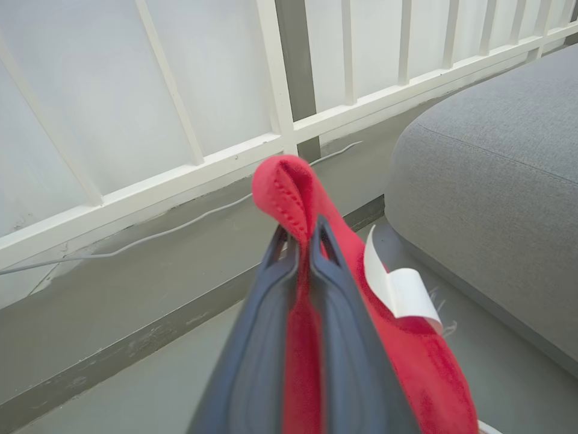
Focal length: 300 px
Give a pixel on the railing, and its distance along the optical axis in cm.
(294, 129), 67.6 cm
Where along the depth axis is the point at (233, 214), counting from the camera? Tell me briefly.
The range from the camera to the point at (233, 214) is 76.2 cm.
